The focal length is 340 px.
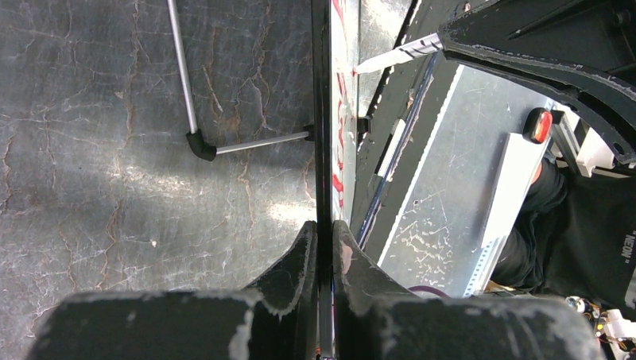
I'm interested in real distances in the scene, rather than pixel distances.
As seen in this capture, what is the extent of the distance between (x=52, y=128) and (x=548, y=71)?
267 millimetres

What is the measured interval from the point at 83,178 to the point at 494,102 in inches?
21.10

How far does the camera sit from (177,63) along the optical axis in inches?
8.96

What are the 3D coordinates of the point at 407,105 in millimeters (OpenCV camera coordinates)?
(103, -86, 392)

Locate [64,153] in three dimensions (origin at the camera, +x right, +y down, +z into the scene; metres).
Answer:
(-0.148, -0.015, 0.204)

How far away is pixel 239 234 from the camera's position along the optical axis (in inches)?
11.75

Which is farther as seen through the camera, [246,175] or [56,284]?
[246,175]

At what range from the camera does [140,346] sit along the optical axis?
31 mm

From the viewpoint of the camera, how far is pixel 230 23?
241 millimetres

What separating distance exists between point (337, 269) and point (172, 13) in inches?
7.71

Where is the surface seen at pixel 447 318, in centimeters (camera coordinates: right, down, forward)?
(1.2, 1.3, 3.2)

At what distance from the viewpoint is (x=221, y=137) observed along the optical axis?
0.856ft

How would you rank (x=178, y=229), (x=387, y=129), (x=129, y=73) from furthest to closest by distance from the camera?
1. (x=387, y=129)
2. (x=178, y=229)
3. (x=129, y=73)

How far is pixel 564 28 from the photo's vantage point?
0.543 ft

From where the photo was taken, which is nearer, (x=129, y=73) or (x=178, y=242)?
(x=129, y=73)

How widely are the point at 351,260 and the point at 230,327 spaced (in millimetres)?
69

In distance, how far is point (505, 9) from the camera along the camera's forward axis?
7.00 inches

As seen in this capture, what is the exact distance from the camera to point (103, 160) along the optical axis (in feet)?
0.714

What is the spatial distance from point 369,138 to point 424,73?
0.351 feet

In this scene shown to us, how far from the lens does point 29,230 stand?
0.204 metres

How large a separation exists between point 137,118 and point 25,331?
0.496 feet

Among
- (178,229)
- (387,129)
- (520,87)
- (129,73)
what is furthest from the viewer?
(520,87)

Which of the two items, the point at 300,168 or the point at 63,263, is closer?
the point at 63,263
